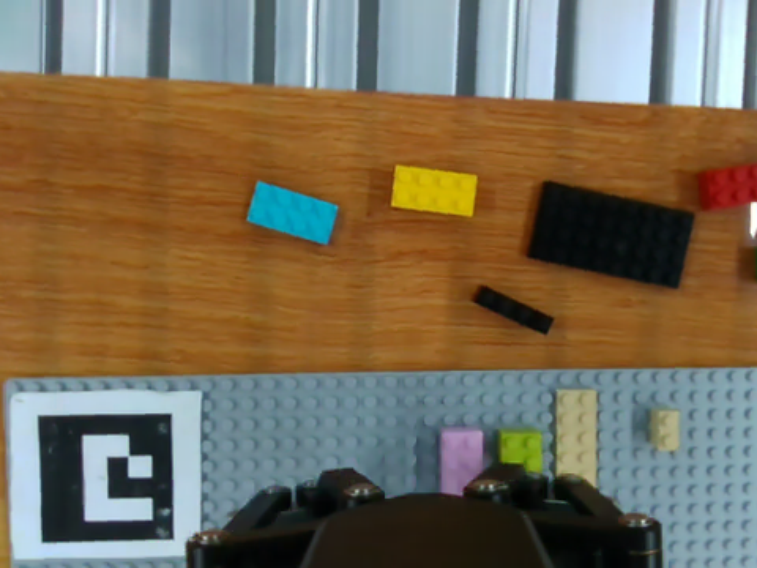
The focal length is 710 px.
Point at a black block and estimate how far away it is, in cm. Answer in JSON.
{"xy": [614, 235], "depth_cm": 28.8}
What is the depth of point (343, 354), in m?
0.29
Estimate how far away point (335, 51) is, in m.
0.28
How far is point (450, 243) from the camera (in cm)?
28.8
